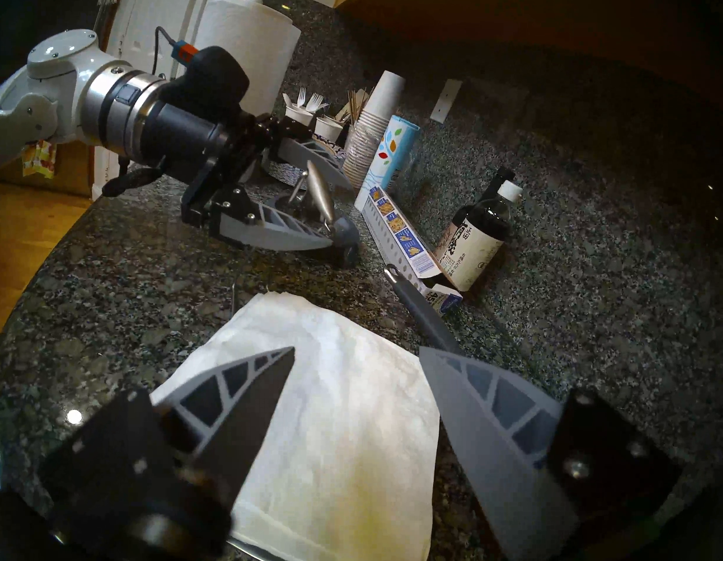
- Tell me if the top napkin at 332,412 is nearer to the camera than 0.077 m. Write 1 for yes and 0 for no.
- 0
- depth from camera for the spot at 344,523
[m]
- The spot at 344,523 appears at a camera distance of 0.139 m.
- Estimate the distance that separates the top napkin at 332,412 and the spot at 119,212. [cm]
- The direct distance between the top napkin at 332,412 and the spot at 119,212 works out to 35.8 cm.
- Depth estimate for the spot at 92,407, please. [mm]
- Along the camera's viewing axis, the spot at 92,407 is 157 mm out.
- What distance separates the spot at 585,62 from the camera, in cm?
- Measured from the camera, the spot at 585,62 is 35.5 cm away.
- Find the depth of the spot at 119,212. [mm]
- The spot at 119,212 sits 316 mm from the camera.
